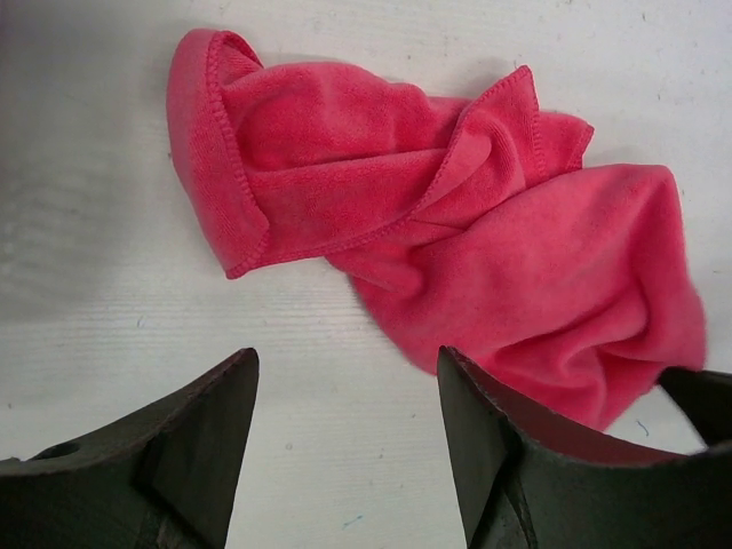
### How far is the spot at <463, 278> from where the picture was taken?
254 millimetres.

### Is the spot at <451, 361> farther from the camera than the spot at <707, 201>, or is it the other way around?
The spot at <707, 201>.

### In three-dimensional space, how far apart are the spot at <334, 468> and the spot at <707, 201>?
345 millimetres.

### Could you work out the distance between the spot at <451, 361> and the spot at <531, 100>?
192 millimetres.

